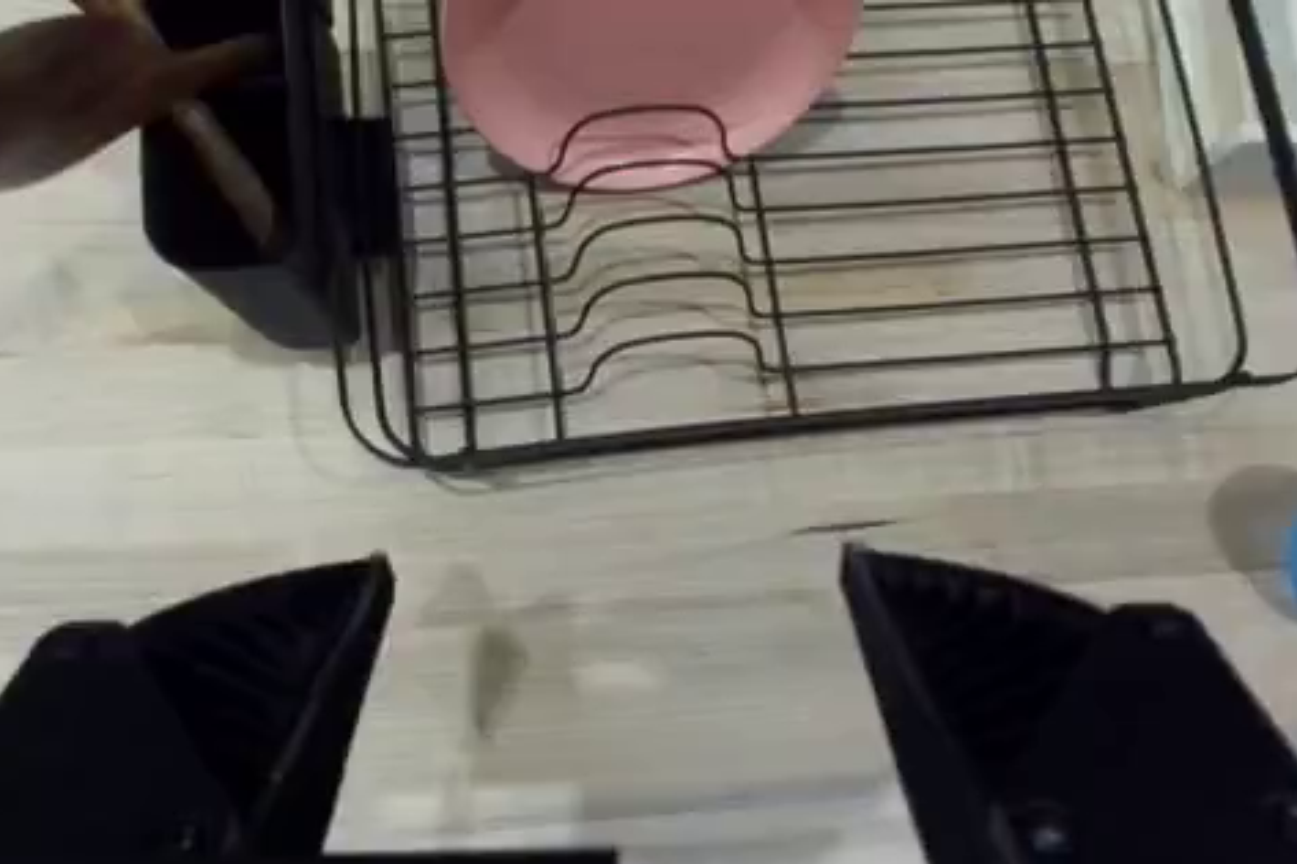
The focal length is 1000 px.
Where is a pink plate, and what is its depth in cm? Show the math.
Pixel: (599, 83)
Endpoints: (456, 94), (818, 94)
Span in the image = 818 - 456 = 362 px
Real span ≈ 16.4 cm
Distance from the camera = focal length · real span / span in the image = 1000 · 16.4 / 362 = 45.3 cm
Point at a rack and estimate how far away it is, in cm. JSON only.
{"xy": [952, 261], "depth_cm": 50.4}
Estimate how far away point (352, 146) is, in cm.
45.2
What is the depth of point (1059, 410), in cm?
49.2
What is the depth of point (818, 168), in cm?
51.0
